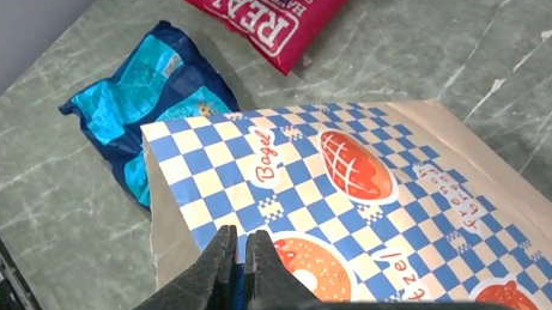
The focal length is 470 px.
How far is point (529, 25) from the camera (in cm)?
48.9
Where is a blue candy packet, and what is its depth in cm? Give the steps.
Position in the image: (165, 81)
Opposite edges: (104, 157), (212, 66)
Span in pixels = √((212 − 104)² + (157 − 66)²) = 141 px
True span ≈ 16.5 cm
Depth = focal length × true span ÷ span in pixels = 470 × 16.5 ÷ 141 = 55.0 cm
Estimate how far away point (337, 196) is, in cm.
23.4
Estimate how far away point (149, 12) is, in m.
0.647
